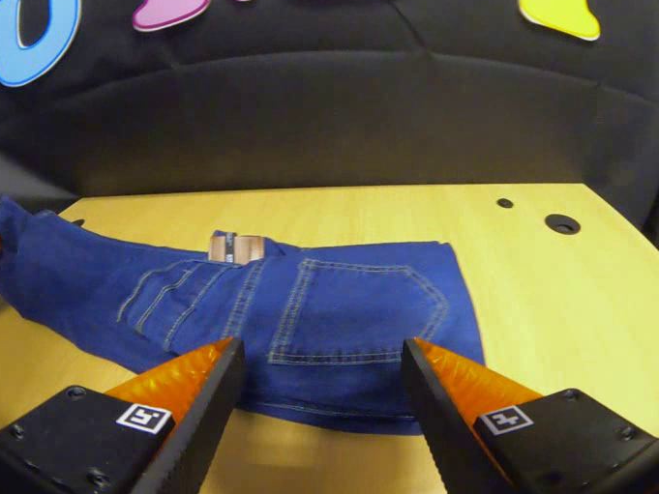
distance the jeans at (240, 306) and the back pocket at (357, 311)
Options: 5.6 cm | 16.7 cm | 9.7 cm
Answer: 9.7 cm
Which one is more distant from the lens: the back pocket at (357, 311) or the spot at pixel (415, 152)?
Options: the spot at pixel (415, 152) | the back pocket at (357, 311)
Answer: the spot at pixel (415, 152)
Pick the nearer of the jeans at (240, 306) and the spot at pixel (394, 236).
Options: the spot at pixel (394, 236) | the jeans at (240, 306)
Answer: the jeans at (240, 306)
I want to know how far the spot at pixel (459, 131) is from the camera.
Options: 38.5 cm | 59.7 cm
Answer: 38.5 cm
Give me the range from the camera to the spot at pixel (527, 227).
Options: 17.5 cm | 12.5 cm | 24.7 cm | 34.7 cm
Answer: 34.7 cm
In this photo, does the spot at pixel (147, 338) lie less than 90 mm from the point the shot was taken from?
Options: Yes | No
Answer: No
